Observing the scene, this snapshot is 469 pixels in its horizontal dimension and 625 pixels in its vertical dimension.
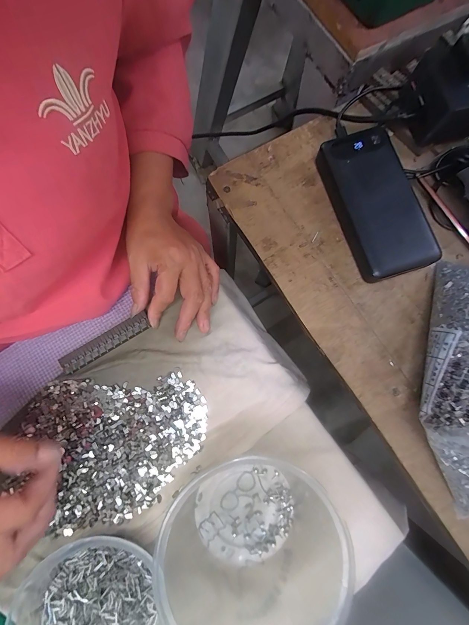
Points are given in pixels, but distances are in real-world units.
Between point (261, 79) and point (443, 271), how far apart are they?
59.38 inches

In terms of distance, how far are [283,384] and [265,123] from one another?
1.329m

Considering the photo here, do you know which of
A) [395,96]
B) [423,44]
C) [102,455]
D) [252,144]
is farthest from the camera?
[252,144]

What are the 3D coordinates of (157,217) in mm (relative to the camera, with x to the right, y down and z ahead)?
(-78, -96, 278)

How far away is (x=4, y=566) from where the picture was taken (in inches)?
6.89

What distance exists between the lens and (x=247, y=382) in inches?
11.29

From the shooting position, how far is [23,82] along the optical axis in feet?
0.470

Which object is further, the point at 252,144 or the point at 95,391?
the point at 252,144

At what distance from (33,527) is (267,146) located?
39.9 cm

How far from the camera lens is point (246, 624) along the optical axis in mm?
246

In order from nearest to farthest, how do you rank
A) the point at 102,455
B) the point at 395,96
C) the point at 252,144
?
the point at 102,455, the point at 395,96, the point at 252,144

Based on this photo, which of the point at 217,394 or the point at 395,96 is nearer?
the point at 217,394

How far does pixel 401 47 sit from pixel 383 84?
0.740 ft

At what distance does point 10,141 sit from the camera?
0.152 metres

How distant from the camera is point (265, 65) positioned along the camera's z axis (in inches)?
52.44

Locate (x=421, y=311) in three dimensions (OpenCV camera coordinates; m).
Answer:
(0.188, -0.001, 0.277)

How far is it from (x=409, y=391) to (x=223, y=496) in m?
0.210

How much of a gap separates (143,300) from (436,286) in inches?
11.59

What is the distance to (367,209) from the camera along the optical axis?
0.276 m

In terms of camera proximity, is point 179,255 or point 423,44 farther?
point 423,44

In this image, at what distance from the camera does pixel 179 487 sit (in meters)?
0.272

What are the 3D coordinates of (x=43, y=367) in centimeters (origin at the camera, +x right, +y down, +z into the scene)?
(-20.0, 5.7, 28.8)

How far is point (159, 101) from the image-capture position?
273 mm
